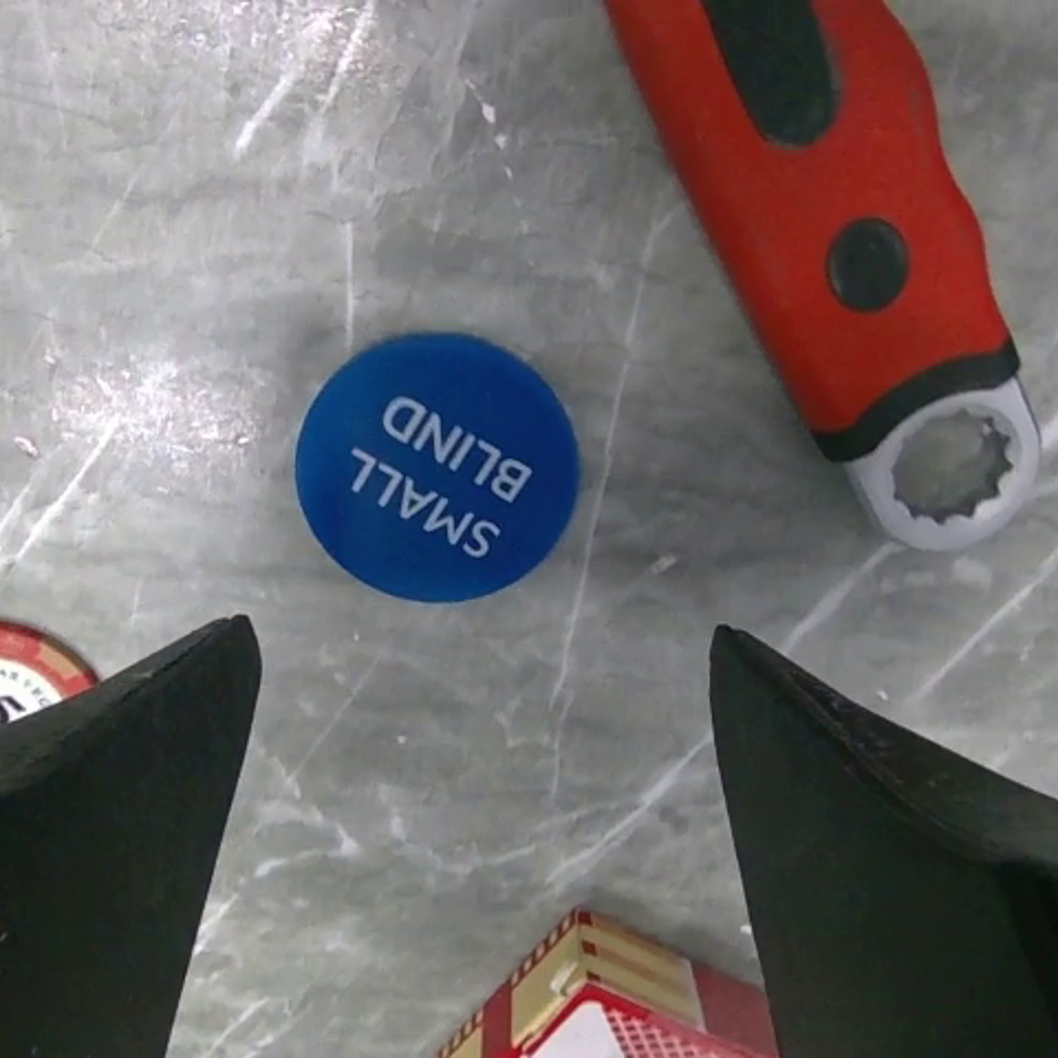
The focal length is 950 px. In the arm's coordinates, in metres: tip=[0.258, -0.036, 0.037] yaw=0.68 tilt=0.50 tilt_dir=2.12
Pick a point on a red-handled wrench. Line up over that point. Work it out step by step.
Red-handled wrench: pixel (783, 82)
Going straight down, the gripper lands at: (475, 575)
Offset right in the picture ≈ 0.043 m
Offset up in the picture ≈ 0.081 m
Picture right, in the arm's axes = (cos(yaw), sin(yaw)) = (cos(0.68), sin(0.68)) = (0.778, 0.629)
Picture up, in the arm's axes = (-sin(yaw), cos(yaw)) = (-0.629, 0.778)
Move = offset right * picture right + offset up * picture up = 0.043 * (0.778, 0.629) + 0.081 * (-0.629, 0.778) = (-0.017, 0.090) m
Goal = tip + move = (0.258, -0.036) + (-0.017, 0.090) = (0.241, 0.054) m
Length of the move = sqrt((-0.017)^2 + 0.090^2) = 0.092 m
Already lined up (within 0.02 m)? 0.092 >= 0.02, so no
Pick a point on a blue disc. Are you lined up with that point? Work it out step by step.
Blue disc: pixel (439, 446)
Going straight down, the gripper lands at: (475, 575)
Offset right in the picture ≈ -0.005 m
Offset up in the picture ≈ 0.025 m
Picture right, in the arm's axes = (cos(yaw), sin(yaw)) = (cos(0.68), sin(0.68)) = (0.778, 0.629)
Picture up, in the arm's axes = (-sin(yaw), cos(yaw)) = (-0.629, 0.778)
Move = offset right * picture right + offset up * picture up = -0.005 * (0.778, 0.629) + 0.025 * (-0.629, 0.778) = (-0.020, 0.016) m
Goal = tip + move = (0.258, -0.036) + (-0.020, 0.016) = (0.238, -0.020) m
Length of the move = sqrt((-0.020)^2 + 0.016^2) = 0.026 m
Lined up (within 0.02 m)? 0.026 >= 0.02, so no
